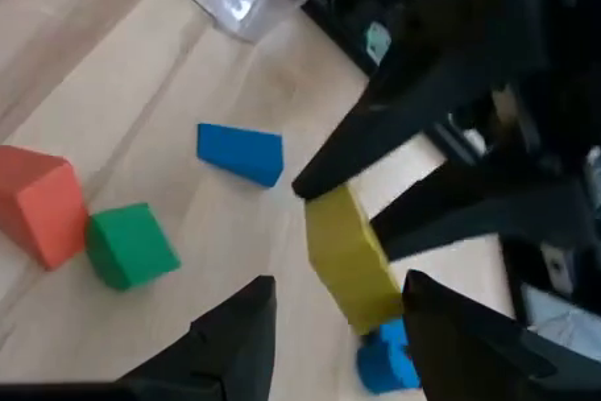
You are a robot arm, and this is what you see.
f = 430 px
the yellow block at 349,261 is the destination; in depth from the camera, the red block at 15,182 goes closer
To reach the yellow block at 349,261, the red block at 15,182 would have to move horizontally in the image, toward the right.
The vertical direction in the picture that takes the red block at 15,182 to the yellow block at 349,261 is down.
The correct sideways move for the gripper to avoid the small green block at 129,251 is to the right.
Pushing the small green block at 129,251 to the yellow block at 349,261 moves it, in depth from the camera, closer
